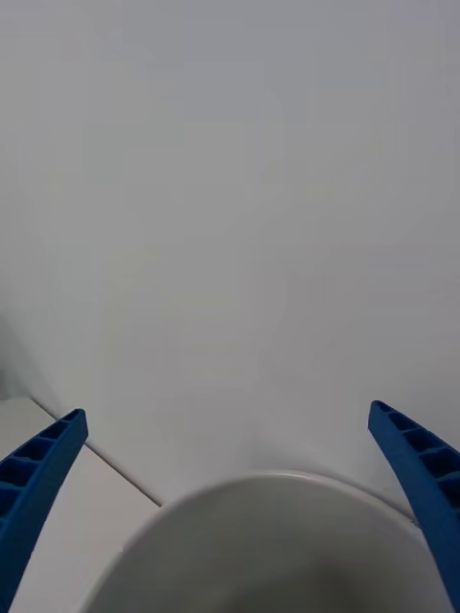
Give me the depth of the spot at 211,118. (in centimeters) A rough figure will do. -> 20 cm
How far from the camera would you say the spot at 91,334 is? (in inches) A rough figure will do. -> 16 in
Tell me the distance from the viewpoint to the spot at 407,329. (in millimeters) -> 179 mm
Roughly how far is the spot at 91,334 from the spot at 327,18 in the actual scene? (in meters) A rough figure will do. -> 0.36 m
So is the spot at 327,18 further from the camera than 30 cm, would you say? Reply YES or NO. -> NO
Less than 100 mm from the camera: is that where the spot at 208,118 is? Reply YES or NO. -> NO
